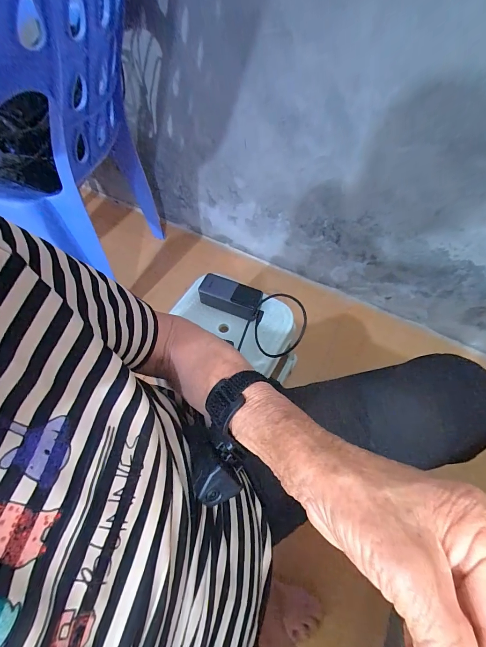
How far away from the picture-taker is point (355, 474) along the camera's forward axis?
151 millimetres

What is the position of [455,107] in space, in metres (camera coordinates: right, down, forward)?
(0.404, -0.411, 0.577)

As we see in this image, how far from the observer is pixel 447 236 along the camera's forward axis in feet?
2.422

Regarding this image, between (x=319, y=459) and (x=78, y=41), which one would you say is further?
(x=78, y=41)

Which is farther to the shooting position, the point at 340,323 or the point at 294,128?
the point at 340,323

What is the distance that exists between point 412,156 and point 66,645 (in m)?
0.872

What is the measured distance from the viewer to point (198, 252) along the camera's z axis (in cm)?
114.1

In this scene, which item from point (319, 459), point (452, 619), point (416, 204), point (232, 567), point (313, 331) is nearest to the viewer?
point (452, 619)

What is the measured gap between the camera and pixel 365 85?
65.7 centimetres

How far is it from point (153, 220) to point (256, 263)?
1.340 ft

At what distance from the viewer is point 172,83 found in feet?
2.518

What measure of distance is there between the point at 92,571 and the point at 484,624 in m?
0.186

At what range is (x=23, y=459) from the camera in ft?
0.512

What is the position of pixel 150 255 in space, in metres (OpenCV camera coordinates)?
(-0.341, -0.251, 1.125)

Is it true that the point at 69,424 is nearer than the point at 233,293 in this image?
Yes

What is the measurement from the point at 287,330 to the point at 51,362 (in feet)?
1.727

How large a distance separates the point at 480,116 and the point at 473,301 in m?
0.458

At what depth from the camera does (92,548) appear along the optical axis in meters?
0.169

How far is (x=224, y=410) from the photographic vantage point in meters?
0.231

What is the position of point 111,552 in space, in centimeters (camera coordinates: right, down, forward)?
(-7.6, 13.2, 17.4)

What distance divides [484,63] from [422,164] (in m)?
0.175

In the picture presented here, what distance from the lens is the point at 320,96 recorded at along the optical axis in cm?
71.1

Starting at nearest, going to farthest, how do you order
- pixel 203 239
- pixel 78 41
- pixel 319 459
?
1. pixel 319 459
2. pixel 78 41
3. pixel 203 239
